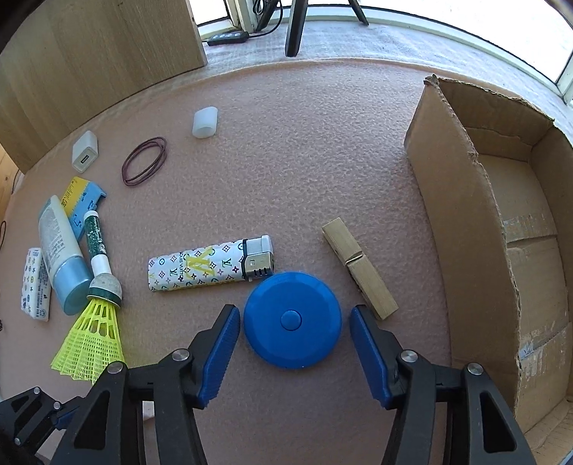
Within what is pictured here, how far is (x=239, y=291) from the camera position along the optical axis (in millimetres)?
131

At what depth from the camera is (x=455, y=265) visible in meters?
0.099

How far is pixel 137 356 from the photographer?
12.1cm

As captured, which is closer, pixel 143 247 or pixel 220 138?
pixel 143 247

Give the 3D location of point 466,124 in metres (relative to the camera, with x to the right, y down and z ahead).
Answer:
(0.128, -0.081, 0.121)

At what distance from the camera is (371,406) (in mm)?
97

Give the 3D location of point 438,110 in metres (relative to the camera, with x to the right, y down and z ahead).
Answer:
(0.077, -0.065, 0.092)

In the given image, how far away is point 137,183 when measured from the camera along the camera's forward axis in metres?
0.170

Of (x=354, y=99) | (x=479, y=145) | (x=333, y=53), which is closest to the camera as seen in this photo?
(x=479, y=145)

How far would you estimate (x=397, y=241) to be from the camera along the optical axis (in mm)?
130

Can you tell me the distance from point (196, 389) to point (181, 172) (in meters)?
0.157

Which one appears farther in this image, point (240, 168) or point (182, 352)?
point (240, 168)

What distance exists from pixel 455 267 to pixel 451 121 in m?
0.075

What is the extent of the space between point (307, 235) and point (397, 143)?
0.101m

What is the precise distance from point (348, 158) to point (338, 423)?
0.167 m

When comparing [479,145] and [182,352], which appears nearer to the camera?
[182,352]

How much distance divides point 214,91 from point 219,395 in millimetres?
262

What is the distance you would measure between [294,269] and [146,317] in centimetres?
10.5

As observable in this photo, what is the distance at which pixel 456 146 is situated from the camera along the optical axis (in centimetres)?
8.4

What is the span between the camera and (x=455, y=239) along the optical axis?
0.321 feet

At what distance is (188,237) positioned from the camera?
14.7cm

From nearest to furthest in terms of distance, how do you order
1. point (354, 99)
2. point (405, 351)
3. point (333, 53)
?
point (405, 351)
point (354, 99)
point (333, 53)

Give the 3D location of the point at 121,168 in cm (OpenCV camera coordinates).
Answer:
(-16.3, -6.6, 18.7)
